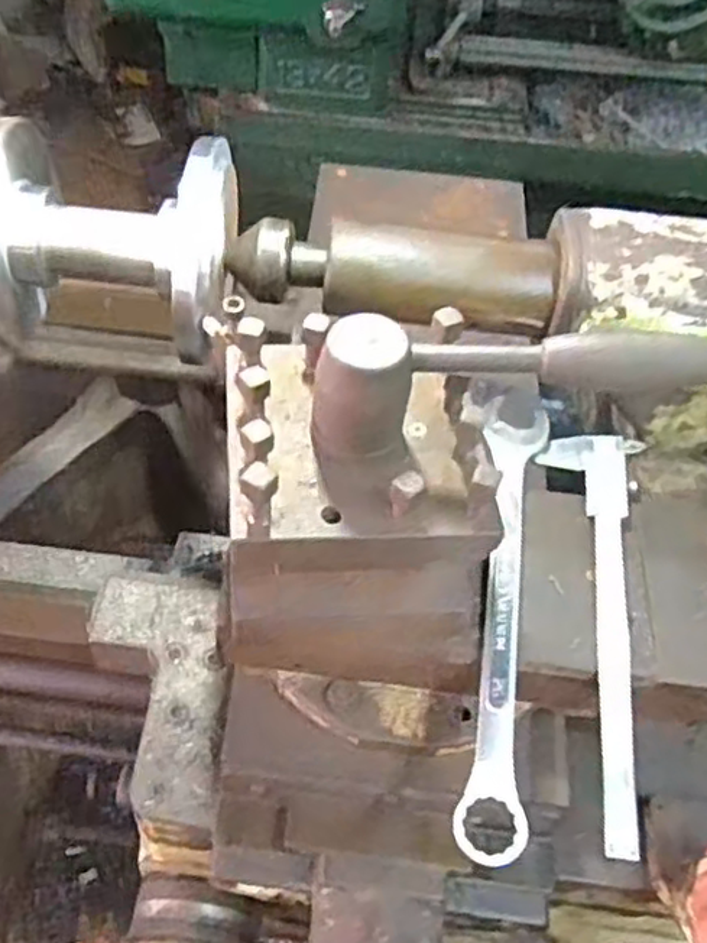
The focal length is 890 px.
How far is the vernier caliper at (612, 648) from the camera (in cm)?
54.5
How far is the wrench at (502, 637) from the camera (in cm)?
54.5
